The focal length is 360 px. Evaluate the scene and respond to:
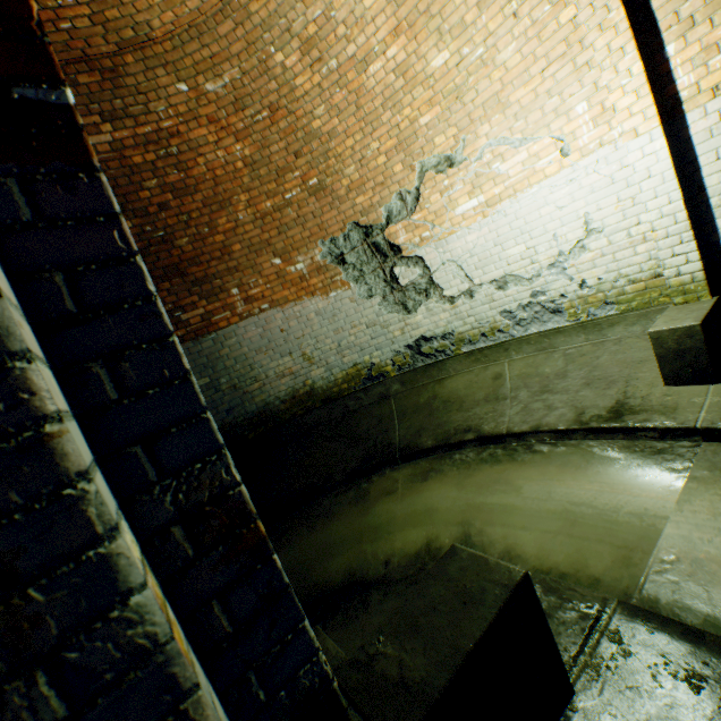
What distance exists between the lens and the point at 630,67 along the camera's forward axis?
9.83 ft

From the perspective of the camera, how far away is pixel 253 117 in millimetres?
4301

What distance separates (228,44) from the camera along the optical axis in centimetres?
362

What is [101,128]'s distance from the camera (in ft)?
12.5

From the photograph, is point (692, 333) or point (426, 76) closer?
point (692, 333)

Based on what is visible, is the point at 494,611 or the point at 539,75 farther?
the point at 539,75

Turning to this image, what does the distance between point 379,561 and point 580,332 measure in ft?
11.0

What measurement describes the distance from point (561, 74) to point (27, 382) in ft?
15.4

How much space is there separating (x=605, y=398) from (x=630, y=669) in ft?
8.39

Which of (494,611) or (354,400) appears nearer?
(494,611)

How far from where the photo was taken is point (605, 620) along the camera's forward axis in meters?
1.60

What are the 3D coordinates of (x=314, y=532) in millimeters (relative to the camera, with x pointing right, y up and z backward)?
(-449, -1685, -3560)

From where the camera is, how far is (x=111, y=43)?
10.3 feet

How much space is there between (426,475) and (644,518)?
1880 mm

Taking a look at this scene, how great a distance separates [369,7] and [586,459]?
462cm

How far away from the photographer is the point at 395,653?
1.20 m

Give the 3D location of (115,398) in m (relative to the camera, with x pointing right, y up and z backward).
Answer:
(-0.49, -0.08, -0.73)

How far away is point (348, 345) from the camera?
5.59 m

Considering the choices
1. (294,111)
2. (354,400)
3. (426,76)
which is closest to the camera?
(426,76)

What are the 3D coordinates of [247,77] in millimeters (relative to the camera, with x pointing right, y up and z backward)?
(-1224, 3073, -3946)

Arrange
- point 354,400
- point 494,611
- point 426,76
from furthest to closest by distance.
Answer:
point 354,400 → point 426,76 → point 494,611

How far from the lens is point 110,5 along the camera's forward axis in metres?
2.83

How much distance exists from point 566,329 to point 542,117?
2270 millimetres
